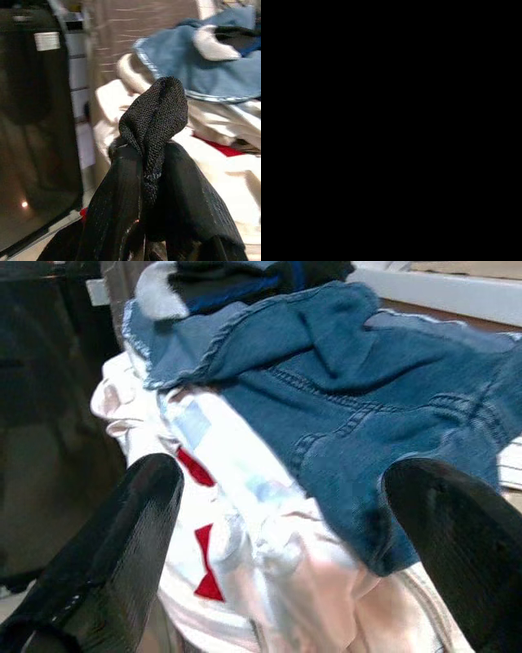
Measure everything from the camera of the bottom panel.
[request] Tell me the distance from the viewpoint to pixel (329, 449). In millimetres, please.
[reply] 169mm.
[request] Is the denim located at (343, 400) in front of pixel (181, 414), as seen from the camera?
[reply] Yes.
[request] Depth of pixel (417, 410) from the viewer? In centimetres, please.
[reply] 16cm.
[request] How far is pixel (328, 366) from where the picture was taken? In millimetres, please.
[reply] 209mm.
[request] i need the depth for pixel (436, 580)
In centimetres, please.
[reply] 8cm.
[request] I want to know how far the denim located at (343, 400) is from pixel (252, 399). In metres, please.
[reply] 0.06m.
